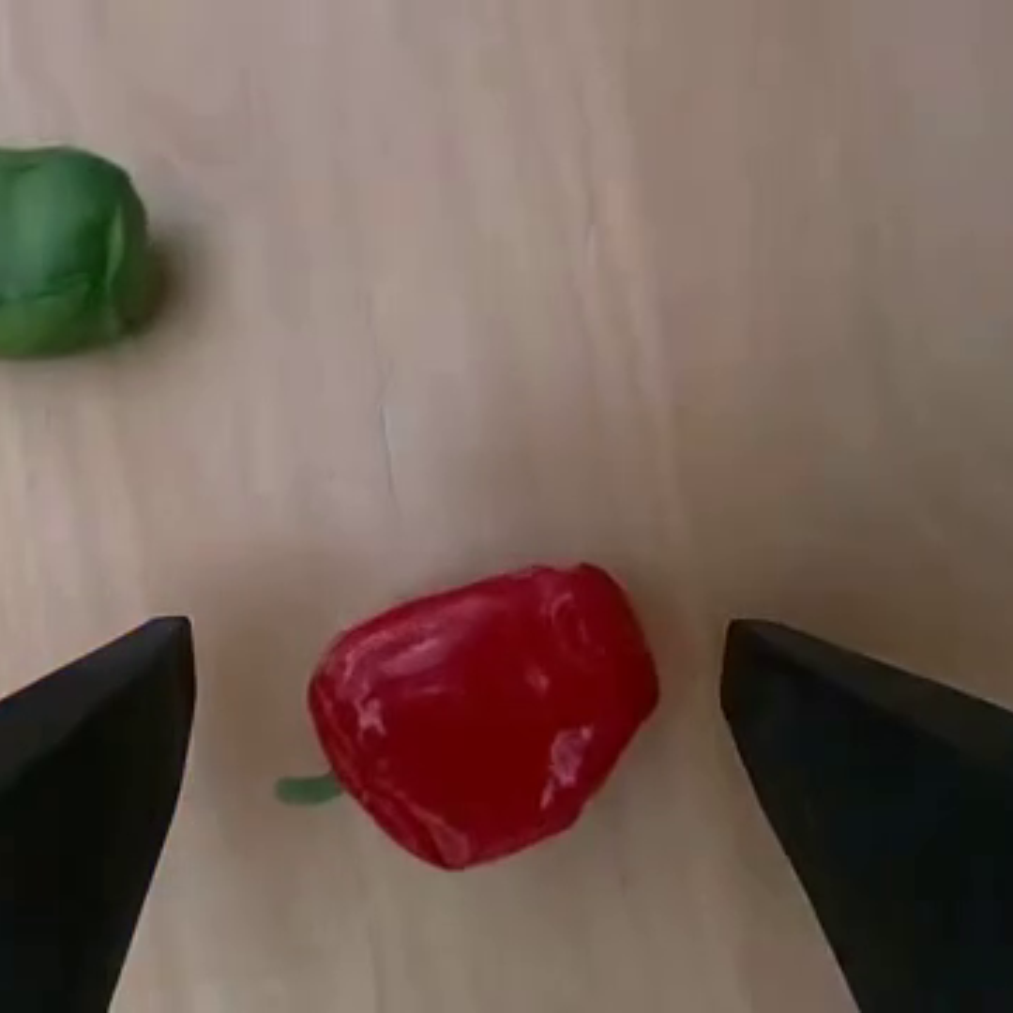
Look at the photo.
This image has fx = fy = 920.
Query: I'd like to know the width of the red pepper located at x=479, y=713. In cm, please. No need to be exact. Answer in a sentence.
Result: Side to side, the width of the red pepper located at x=479, y=713 is about 3 centimetres.
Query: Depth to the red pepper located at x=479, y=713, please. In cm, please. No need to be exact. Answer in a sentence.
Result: Measured from the camera, the red pepper located at x=479, y=713 is 9 centimetres away.
